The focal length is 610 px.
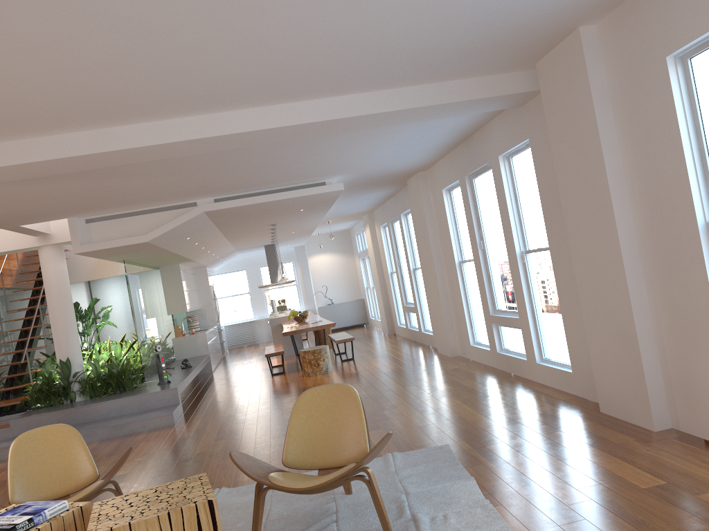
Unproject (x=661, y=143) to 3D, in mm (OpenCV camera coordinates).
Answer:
(1879, -748, 3756)

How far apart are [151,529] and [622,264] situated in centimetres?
330

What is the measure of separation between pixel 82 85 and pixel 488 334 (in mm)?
5363

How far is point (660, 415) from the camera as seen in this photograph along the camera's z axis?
415cm

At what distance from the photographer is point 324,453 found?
3725 millimetres

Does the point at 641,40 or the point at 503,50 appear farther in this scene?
the point at 503,50

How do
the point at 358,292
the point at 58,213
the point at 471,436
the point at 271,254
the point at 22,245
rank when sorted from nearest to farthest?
the point at 471,436 < the point at 58,213 < the point at 22,245 < the point at 271,254 < the point at 358,292

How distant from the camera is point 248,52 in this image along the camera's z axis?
361 cm

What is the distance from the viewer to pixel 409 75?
4.57m

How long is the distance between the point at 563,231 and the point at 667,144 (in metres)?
1.54

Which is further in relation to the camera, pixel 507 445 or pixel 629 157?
pixel 507 445

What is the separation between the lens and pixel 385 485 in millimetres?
4021

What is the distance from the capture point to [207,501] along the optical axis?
274 centimetres

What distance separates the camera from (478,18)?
12.2 ft

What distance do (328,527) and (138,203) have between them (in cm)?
510

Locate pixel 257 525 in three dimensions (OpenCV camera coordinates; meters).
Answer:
(-0.53, 1.43, 3.37)

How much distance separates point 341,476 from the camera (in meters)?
3.16

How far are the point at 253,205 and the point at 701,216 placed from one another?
5.51m

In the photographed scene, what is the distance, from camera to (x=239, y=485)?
462 centimetres

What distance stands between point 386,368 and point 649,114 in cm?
574

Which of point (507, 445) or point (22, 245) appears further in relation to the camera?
point (22, 245)

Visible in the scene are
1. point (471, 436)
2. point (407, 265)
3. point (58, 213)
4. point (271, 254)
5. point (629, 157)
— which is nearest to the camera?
point (629, 157)

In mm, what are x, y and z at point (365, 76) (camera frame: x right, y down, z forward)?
(77, -1363, 4419)
